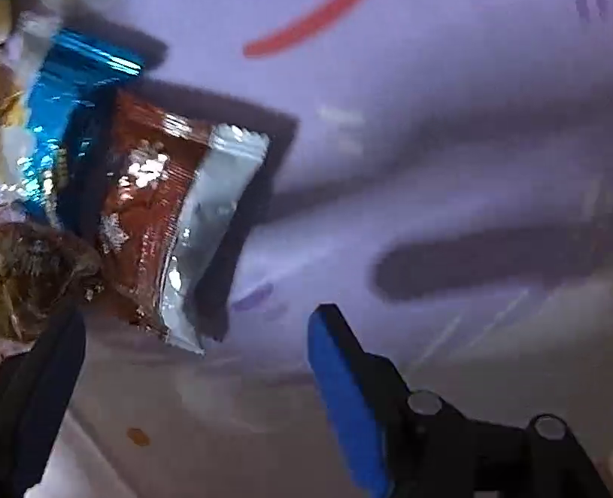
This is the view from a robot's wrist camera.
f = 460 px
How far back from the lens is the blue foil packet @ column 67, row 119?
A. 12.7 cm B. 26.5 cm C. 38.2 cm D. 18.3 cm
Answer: A. 12.7 cm
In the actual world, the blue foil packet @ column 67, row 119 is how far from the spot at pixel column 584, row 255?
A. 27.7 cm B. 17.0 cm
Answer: B. 17.0 cm
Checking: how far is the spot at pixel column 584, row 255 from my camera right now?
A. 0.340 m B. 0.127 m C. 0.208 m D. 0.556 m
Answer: B. 0.127 m
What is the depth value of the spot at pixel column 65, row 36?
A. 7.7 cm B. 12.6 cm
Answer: B. 12.6 cm
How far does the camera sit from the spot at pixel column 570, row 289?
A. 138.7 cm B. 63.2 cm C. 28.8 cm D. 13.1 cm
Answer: D. 13.1 cm
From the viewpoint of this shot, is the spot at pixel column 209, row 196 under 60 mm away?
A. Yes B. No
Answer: B. No
